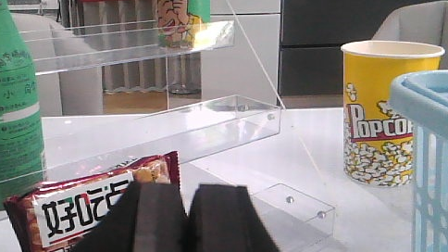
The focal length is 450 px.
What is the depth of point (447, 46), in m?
1.574
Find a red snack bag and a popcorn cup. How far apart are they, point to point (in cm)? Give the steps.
Red snack bag: at (51, 217), depth: about 32.6 cm
Popcorn cup: at (378, 135), depth: about 57.4 cm
Gap in the image plane: about 33.9 cm
Depth gap = 57.4 - 32.6 = 24.8 cm
Straight-line distance = sqrt(gap in the image plane^2 + depth gap^2) = sqrt(33.9^2 + 24.8^2) = 42.0 cm
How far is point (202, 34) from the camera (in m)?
0.511
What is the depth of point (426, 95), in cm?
33.0
